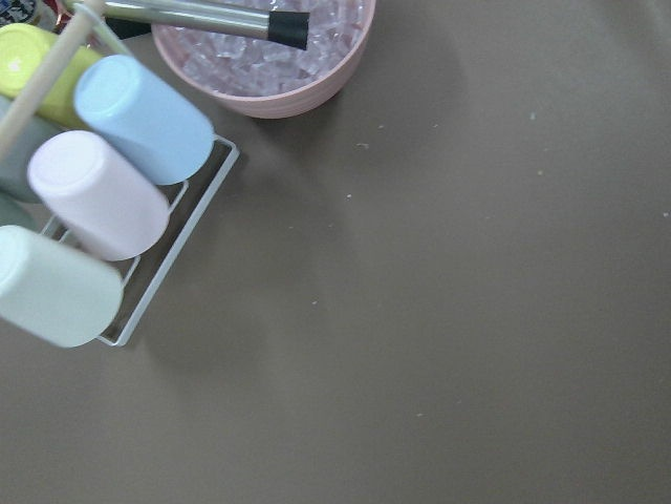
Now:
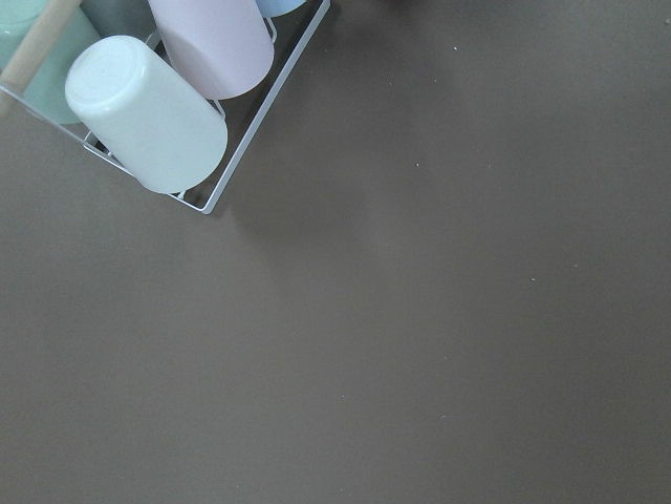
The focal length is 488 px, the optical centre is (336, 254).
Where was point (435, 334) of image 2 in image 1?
[324, 468]
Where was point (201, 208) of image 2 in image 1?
[115, 342]
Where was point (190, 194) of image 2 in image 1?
[106, 328]
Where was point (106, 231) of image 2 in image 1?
[29, 361]
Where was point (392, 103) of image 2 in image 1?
[292, 244]
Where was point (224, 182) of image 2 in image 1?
[139, 315]
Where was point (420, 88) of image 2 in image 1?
[318, 231]
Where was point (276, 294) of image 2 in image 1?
[179, 425]
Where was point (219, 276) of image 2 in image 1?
[128, 407]
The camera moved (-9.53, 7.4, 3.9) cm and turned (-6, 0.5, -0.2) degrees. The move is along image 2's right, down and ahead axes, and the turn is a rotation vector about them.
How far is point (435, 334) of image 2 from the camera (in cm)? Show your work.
Match in image 1: (324, 468)
Lens distortion: small
Corrected for the turn = (324, 468) rotated by (6, -0.5, 0.2) degrees = (320, 410)
Shift in x = 320 - 435 = -115 px
Pixels from centre = 320 - 336 = -16 px
Depth = (focal length · move right - pixels from centre · move ahead) / shift = (488 · (-9.53) - (-16) · 3.9) / (-115) = (-4650.64 - (-62.4)) / (-115) = -4588.24 / (-115) = 39.9 cm
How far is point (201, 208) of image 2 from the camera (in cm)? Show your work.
Match in image 1: (115, 342)
Lens distortion: small
Corrected for the turn = (115, 342) rotated by (6, -0.5, 0.2) degrees = (113, 290)
Shift in x = 113 - 201 = -88 px
Pixels from centre = 113 - 336 = -223 px
Depth = (focal length · move right - pixels from centre · move ahead) / shift = (488 · (-9.53) - (-223) · 3.9) / (-88) = (-4650.64 - (-869.7)) / (-88) = -3780.94 / (-88) = 43.0 cm
